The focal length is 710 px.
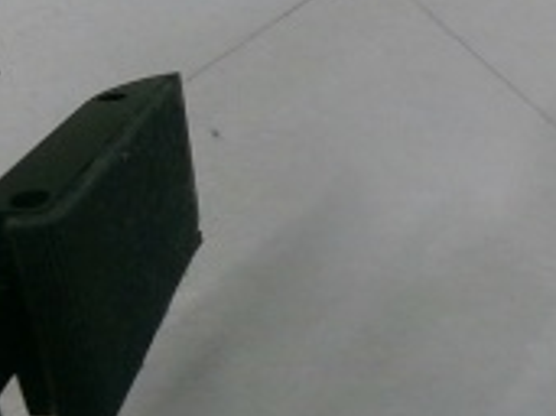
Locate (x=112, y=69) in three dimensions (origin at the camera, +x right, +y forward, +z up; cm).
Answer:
(-3.2, 14.7, 2.8)

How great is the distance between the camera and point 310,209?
0.128m

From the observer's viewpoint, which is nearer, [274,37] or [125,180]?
[125,180]

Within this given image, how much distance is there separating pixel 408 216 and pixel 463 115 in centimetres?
2.4

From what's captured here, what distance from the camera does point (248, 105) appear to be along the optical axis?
0.456 feet

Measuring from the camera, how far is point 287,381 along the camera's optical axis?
0.381 feet

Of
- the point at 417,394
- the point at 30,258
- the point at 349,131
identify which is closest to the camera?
the point at 30,258

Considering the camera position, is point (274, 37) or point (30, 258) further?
point (274, 37)

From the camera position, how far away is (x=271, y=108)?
0.138 metres

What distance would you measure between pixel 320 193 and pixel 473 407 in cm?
4.6

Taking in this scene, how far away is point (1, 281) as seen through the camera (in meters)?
0.080

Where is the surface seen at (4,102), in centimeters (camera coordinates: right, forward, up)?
(-5.2, 14.7, 2.1)

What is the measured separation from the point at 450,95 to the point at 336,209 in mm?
32

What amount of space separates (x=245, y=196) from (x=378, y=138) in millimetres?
27

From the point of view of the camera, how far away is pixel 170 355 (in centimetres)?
12.1

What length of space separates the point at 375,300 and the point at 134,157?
5.0 centimetres

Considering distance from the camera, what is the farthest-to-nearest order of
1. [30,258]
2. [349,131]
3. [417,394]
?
1. [349,131]
2. [417,394]
3. [30,258]

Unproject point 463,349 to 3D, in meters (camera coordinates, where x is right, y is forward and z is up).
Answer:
(0.031, 0.114, -0.023)

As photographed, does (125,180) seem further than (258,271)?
No

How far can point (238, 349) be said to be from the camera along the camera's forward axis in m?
0.120

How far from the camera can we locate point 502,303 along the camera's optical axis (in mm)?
116

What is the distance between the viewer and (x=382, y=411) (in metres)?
0.112

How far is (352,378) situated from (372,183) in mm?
35
